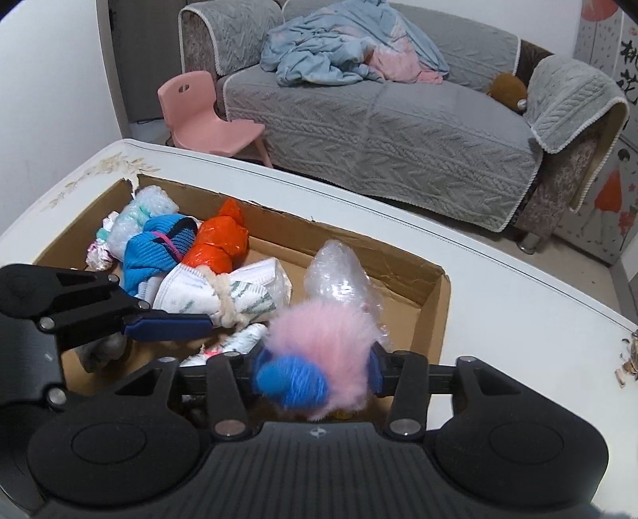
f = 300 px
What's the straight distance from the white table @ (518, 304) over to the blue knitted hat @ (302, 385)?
22.8 cm.
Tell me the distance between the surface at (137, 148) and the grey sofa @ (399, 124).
73.1 cm.
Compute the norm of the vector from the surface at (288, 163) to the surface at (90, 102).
98.0 cm.
